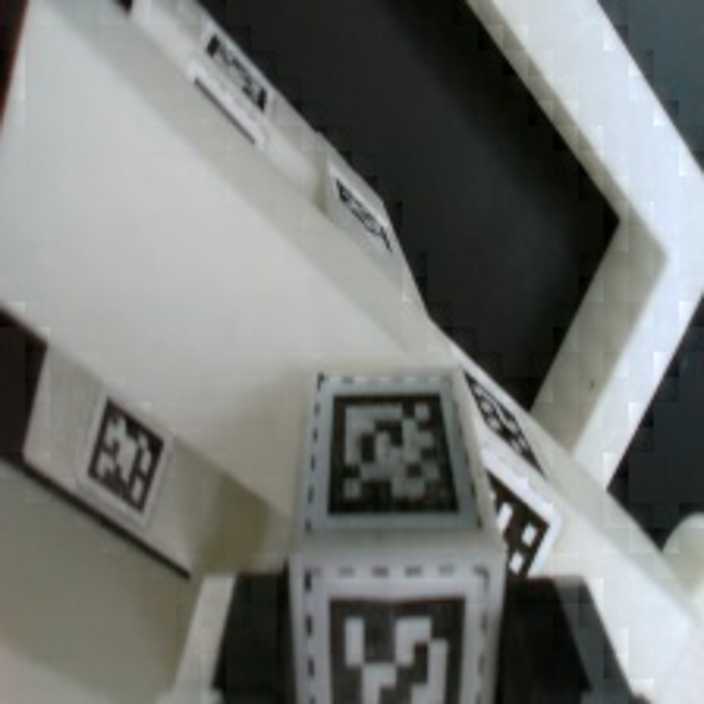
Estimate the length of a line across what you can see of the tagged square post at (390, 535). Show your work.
Real size ~ 2.7 cm
Edges: (303, 535), (498, 535)
Size in pixels = 498 - 303 = 195 px
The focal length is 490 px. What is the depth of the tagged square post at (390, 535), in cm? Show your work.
Depth = focal length * real size / size in pixels = 490 * 2.7 / 195 = 6.8 cm
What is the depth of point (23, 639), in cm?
10.4
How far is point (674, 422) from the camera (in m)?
0.24
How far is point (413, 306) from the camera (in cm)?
12.3
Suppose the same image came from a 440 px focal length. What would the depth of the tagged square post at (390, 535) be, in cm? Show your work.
Depth = focal length * real size / size in pixels = 440 * 2.7 / 195 = 6.1 cm
